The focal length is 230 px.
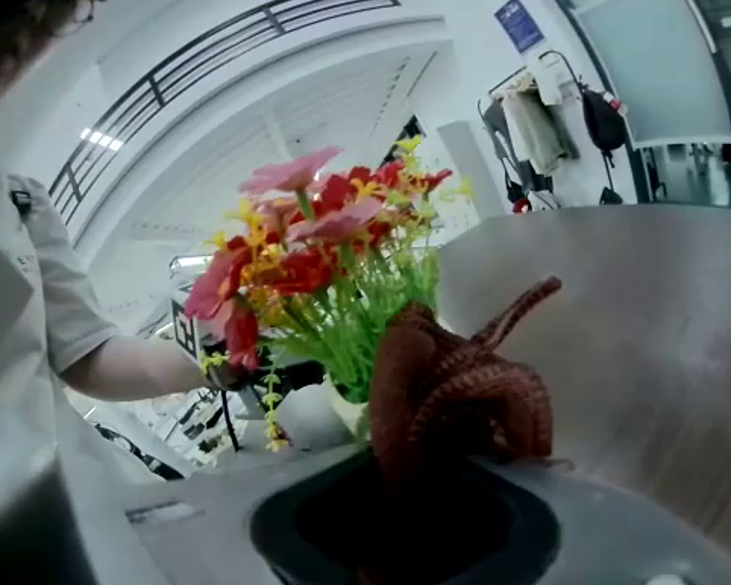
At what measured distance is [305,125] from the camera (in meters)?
2.881

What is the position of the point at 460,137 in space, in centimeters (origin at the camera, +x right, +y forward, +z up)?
(100.3, 231.2, 184.2)

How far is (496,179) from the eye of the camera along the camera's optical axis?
2404mm

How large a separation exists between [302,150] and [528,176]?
10.784ft

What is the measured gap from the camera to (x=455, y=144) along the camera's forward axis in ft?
7.653

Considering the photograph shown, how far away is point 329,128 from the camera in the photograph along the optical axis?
10.894ft

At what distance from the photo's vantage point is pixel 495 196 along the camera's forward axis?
8.245 ft

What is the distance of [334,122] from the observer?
3.214 metres

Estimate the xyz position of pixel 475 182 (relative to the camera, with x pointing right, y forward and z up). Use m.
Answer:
(1.247, 2.457, 1.358)

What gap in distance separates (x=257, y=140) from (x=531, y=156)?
2.949 meters

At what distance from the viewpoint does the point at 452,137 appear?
7.575 feet

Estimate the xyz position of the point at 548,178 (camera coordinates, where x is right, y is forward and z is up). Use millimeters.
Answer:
(1572, 1604, 1115)

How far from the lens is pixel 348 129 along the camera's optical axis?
3678mm

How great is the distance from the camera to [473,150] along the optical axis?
2.355 m
